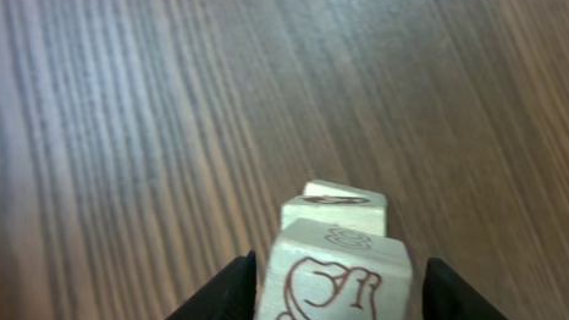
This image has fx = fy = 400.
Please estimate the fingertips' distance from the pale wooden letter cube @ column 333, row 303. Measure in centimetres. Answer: 1.3 centimetres.
